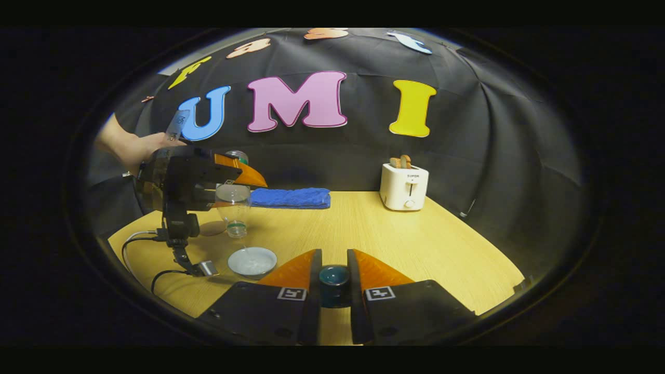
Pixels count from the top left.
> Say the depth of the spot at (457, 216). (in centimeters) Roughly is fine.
about 69 cm
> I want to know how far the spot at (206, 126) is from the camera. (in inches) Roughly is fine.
about 21 in
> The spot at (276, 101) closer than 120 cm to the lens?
yes
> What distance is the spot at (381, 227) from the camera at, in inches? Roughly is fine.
about 17 in
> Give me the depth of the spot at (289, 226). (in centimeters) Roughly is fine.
about 44 cm
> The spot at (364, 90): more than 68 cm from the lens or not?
no
